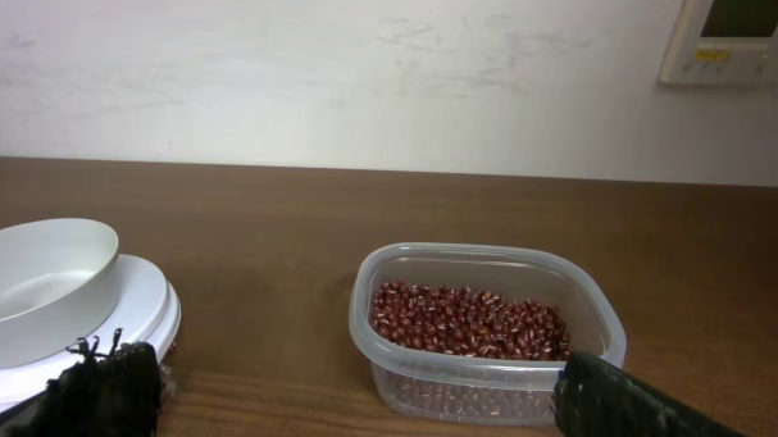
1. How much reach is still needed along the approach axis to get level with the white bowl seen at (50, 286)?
0.20 m
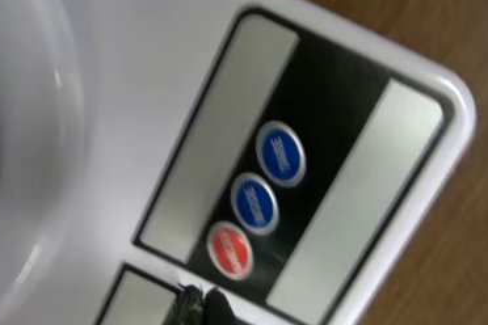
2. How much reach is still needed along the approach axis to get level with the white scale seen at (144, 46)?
0.04 m
